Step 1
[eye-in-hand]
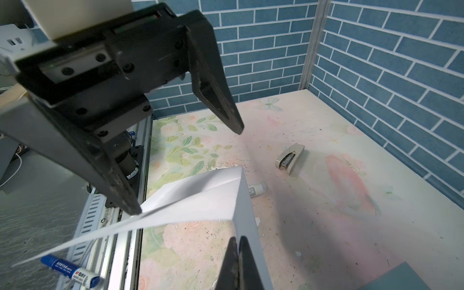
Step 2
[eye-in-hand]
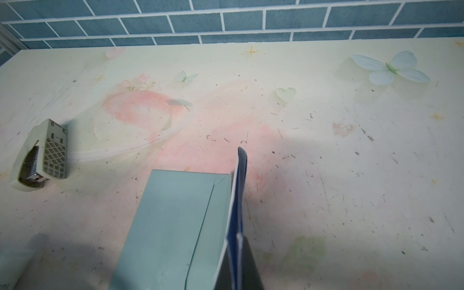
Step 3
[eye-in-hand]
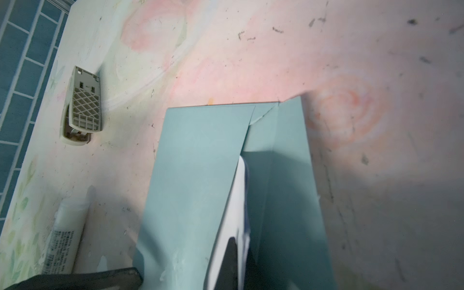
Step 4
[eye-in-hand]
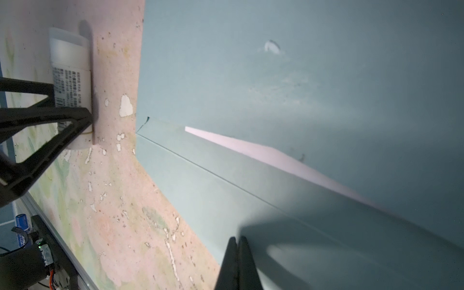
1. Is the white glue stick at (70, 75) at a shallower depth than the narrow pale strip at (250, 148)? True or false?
false
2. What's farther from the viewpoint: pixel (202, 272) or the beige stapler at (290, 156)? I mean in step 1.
the beige stapler at (290, 156)
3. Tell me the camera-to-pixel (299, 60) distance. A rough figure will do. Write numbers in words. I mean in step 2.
thirty-two centimetres
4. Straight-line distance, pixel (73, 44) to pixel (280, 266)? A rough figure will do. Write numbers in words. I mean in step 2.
seventy-one centimetres
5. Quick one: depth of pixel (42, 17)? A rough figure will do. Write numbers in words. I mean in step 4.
twenty centimetres
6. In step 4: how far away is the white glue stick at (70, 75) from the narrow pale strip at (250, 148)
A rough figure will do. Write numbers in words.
eighteen centimetres
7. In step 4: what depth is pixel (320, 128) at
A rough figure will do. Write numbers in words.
six centimetres
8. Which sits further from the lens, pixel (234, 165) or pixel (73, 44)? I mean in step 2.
pixel (73, 44)
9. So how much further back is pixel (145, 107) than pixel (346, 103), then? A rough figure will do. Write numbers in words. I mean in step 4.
six centimetres
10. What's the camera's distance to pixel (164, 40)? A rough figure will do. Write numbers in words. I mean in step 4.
ten centimetres
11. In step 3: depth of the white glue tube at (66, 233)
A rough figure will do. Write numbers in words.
eighteen centimetres
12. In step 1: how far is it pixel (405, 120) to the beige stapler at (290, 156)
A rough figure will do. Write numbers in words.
thirty-four centimetres
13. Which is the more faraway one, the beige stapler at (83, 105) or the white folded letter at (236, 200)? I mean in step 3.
the beige stapler
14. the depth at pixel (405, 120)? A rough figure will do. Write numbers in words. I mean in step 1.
forty-seven centimetres
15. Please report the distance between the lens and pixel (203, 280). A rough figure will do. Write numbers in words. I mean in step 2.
sixteen centimetres
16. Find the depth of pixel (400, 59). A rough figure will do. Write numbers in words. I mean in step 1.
forty-five centimetres
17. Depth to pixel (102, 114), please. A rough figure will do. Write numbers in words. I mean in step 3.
twenty-three centimetres
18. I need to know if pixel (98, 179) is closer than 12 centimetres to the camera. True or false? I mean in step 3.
false
